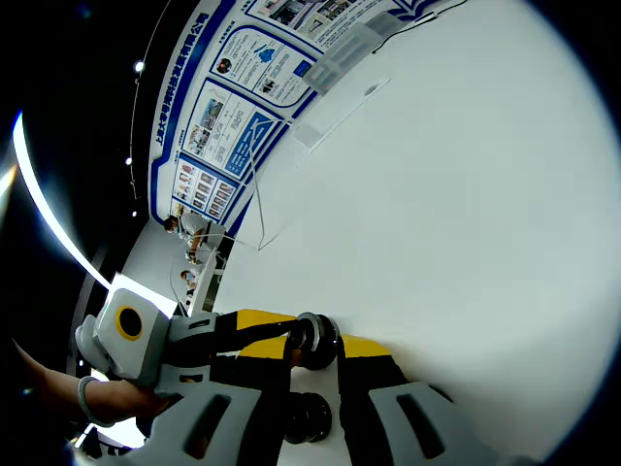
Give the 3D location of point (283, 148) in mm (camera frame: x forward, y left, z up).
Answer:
(837, 134, 407)

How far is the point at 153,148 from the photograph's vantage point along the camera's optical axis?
2.199 meters

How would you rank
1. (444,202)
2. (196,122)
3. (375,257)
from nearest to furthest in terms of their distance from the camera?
(444,202)
(375,257)
(196,122)

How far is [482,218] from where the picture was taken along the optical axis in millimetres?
82

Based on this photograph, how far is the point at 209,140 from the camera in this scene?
7.038 ft

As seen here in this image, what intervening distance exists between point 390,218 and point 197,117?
8.861ft

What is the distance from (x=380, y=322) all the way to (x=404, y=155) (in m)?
0.140

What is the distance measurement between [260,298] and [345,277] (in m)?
0.174

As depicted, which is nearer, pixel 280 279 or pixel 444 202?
pixel 444 202

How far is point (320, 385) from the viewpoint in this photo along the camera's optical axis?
0.121m

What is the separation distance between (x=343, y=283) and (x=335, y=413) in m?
0.098

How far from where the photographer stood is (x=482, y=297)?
68 millimetres

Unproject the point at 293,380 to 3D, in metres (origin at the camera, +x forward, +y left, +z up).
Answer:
(0.145, 0.018, -0.118)

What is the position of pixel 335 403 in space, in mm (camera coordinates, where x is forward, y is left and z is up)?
(102, -14, -106)

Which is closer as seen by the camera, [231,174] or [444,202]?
[444,202]

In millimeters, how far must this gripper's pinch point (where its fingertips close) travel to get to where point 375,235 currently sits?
82

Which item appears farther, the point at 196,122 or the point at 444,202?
the point at 196,122

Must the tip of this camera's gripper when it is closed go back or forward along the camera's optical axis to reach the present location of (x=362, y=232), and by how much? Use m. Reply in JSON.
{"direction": "forward", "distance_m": 0.041}

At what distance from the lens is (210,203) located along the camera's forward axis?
310.7 centimetres

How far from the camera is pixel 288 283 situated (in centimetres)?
23.3

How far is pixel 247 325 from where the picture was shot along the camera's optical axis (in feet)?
0.456

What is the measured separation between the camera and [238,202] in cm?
305.4

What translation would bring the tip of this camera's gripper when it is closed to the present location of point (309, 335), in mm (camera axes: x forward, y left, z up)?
(4, 8, -3)

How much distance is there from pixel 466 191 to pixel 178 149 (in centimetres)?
321.4

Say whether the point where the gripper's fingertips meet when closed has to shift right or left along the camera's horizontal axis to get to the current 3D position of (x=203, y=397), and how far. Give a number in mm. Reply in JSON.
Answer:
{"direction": "left", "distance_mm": 41}

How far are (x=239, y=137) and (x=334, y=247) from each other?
2472 mm

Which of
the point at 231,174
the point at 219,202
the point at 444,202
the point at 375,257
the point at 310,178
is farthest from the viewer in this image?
the point at 219,202
